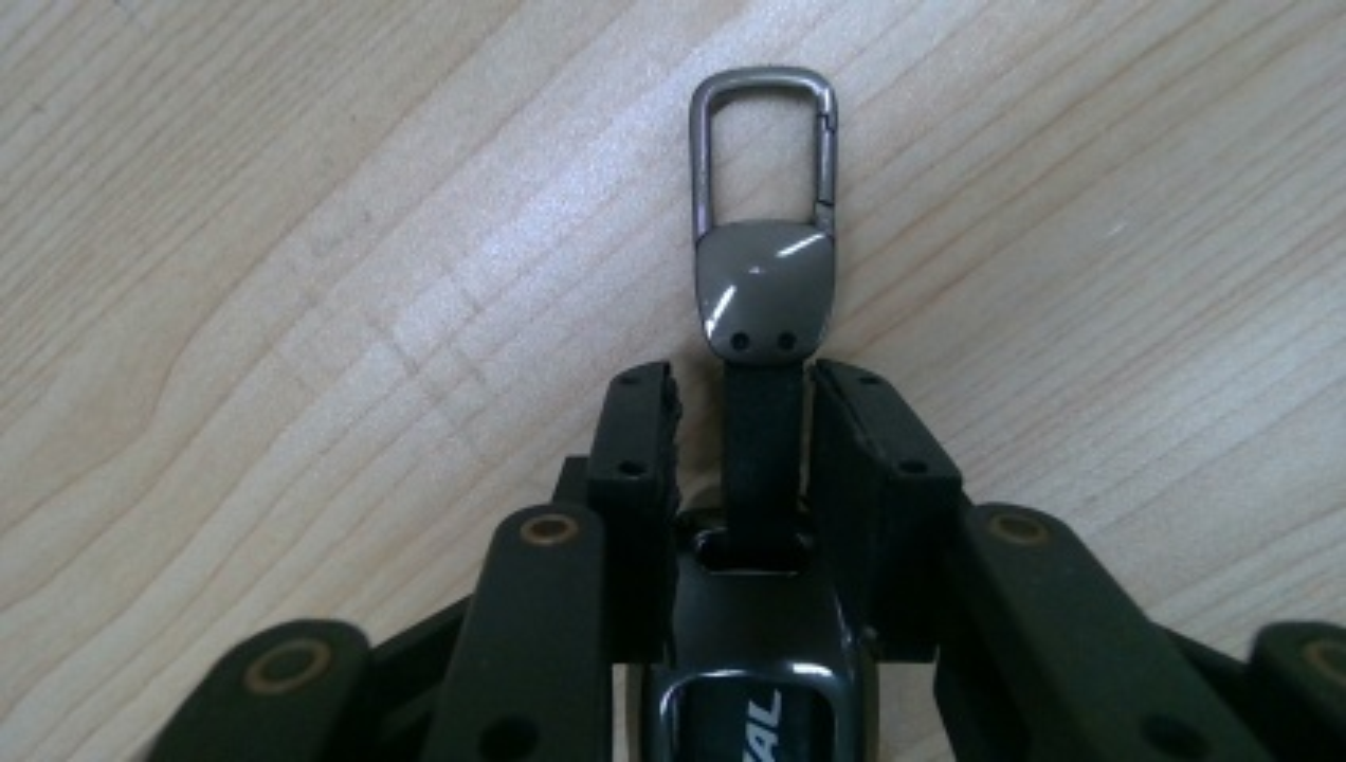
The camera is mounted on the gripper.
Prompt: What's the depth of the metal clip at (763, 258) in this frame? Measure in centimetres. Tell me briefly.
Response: The metal clip at (763, 258) appears at a camera distance of 8.7 centimetres.

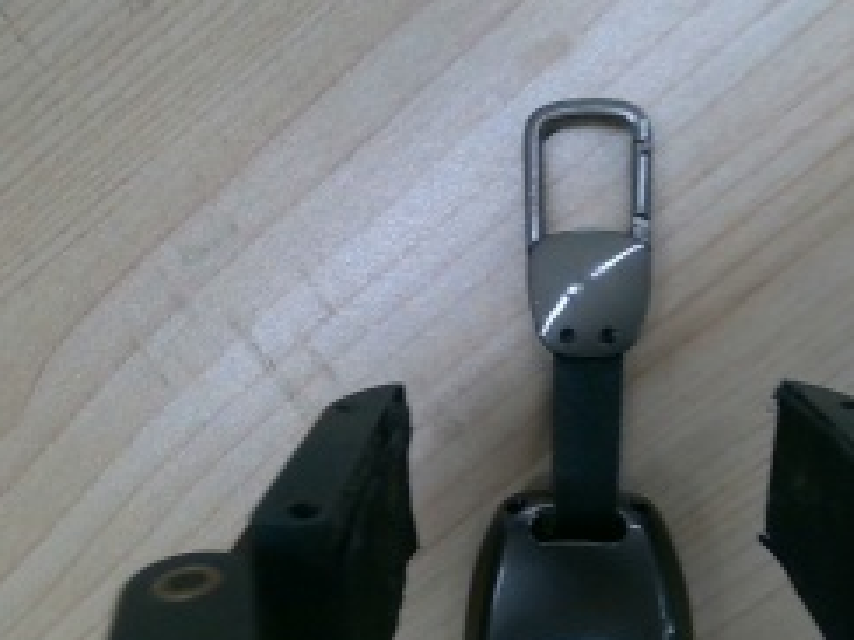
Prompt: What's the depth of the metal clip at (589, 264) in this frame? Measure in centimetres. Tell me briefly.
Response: The metal clip at (589, 264) appears at a camera distance of 12.8 centimetres.

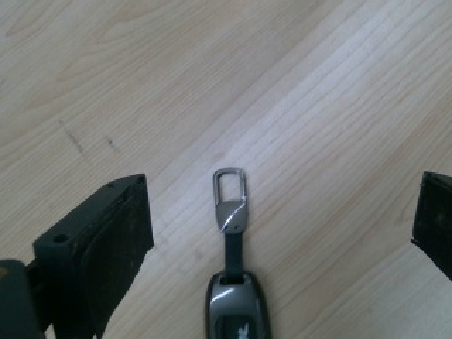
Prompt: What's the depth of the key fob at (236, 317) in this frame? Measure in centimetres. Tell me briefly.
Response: The key fob at (236, 317) appears at a camera distance of 18.5 centimetres.

